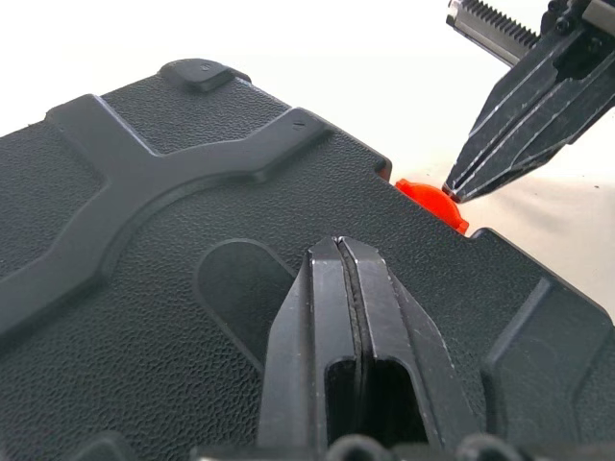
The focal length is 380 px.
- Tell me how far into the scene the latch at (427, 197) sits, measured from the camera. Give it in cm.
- 12.6 centimetres.
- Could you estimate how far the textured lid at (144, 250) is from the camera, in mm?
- 105 millimetres.
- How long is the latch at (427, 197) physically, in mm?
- 27 millimetres.
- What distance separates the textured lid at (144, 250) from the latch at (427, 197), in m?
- 0.089 metres.
